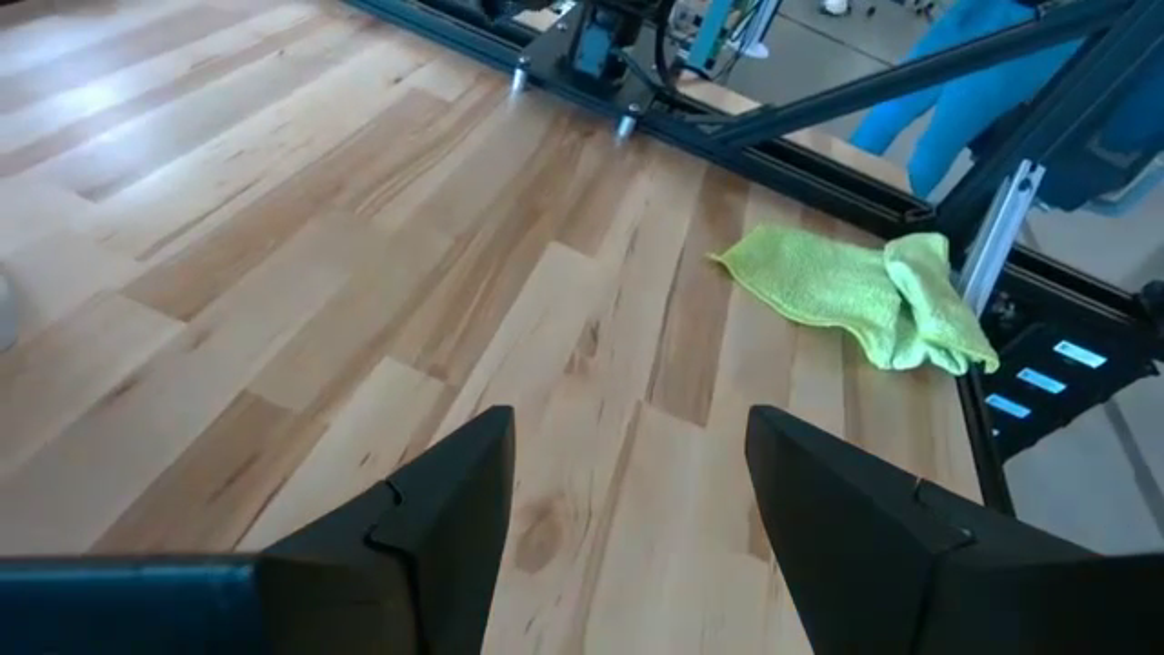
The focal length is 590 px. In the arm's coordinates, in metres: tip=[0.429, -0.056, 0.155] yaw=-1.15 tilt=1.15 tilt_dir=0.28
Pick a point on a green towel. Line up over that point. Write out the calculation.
Green towel: at (839, 284)
Spot straight below the gripper: below the picture
Offset right in the picture ≈ 0.236 m
Offset up in the picture ≈ 0.280 m
Picture right, in the arm's axes = (cos(yaw), sin(yaw)) = (cos(-1.15), sin(-1.15)) = (0.408, -0.913)
Picture up, in the arm's axes = (-sin(yaw), cos(yaw)) = (0.913, 0.408)
Move = offset right × picture right + offset up × picture up = 0.236 × (0.408, -0.913) + 0.280 × (0.913, 0.408) = (0.352, -0.101) m
Target = tip + move = (0.429, -0.056) + (0.352, -0.101) = (0.781, -0.157) m
Distance to move = √(0.352² + (-0.101)²) = 0.366 m
Lined up already (within 0.02 m)? 0.366 ≥ 0.02, so no
